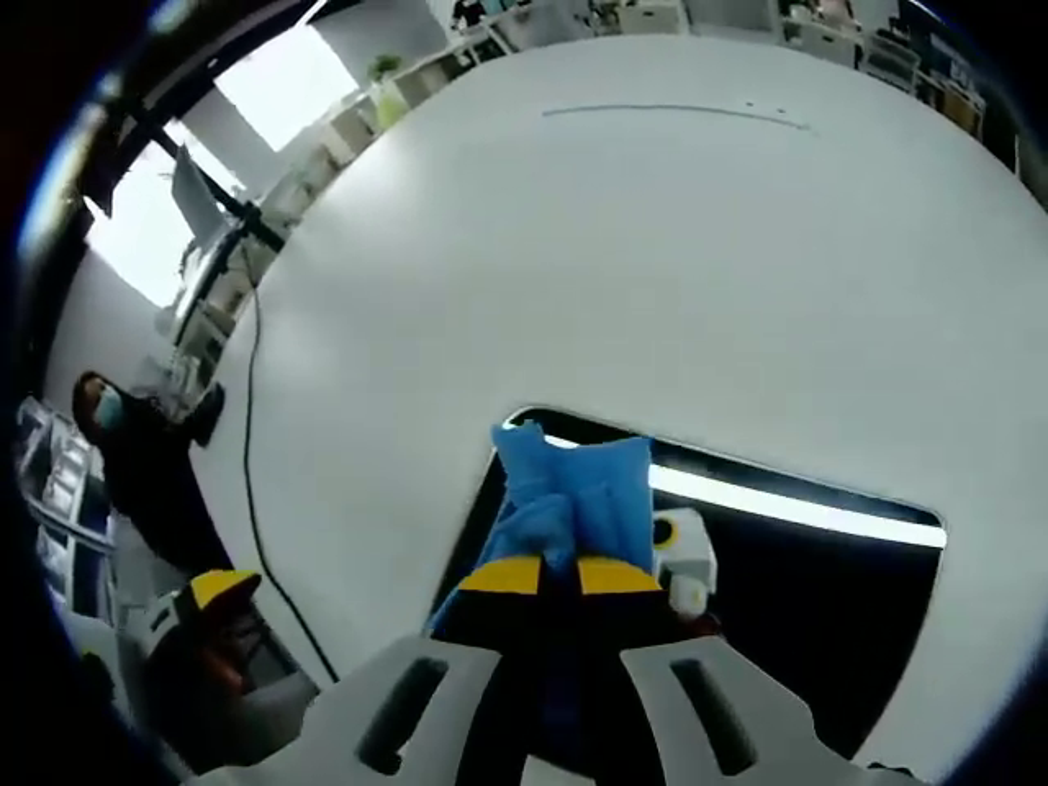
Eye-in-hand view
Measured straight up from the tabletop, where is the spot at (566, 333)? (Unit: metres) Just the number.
0.000

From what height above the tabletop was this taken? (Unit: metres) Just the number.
0.144

